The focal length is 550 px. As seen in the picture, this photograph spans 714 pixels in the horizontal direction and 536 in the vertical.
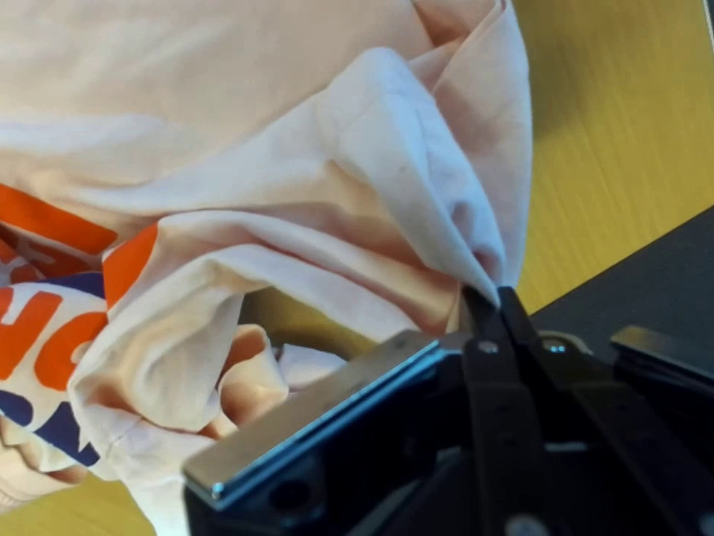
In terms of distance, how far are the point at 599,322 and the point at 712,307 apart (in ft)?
1.118

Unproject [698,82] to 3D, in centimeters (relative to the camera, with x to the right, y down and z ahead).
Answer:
(15.4, -8.4, 23.5)

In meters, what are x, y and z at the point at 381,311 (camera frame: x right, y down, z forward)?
(0.009, 0.015, 0.188)

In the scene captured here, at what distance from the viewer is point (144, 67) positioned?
19.7cm

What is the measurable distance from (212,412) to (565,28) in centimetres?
21.2

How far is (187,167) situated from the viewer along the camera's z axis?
0.700ft

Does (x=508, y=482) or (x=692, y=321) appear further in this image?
(x=692, y=321)

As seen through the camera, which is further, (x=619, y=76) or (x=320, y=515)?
(x=619, y=76)

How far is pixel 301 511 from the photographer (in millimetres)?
89

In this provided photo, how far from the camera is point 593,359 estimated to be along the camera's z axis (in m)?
0.120

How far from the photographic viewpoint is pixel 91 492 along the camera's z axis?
11.55 inches

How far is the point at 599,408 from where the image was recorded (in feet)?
0.310

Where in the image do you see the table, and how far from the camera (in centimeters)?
[622, 163], 25.0 centimeters

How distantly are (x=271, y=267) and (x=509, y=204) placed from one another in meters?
0.086

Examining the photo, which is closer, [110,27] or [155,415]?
[110,27]

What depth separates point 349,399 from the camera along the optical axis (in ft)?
0.350

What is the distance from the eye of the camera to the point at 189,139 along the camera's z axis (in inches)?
8.32

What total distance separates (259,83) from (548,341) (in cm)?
14.2
